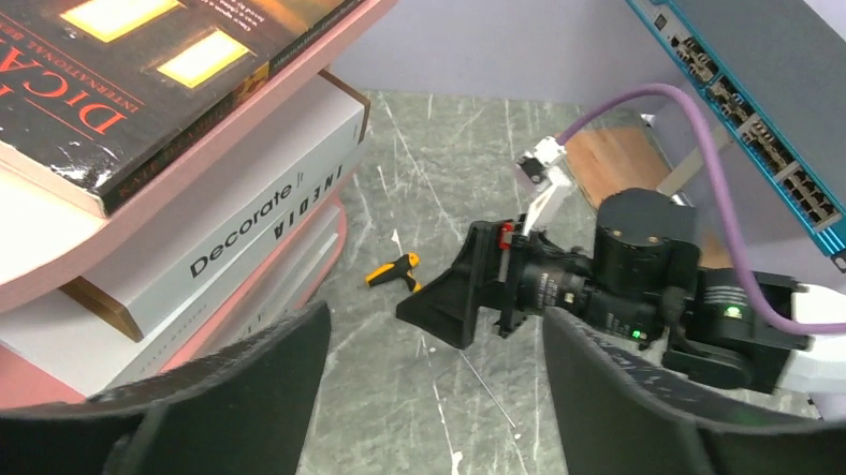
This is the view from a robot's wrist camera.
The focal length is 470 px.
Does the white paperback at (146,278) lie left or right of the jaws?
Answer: left
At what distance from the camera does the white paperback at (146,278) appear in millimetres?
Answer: approximately 233 millimetres
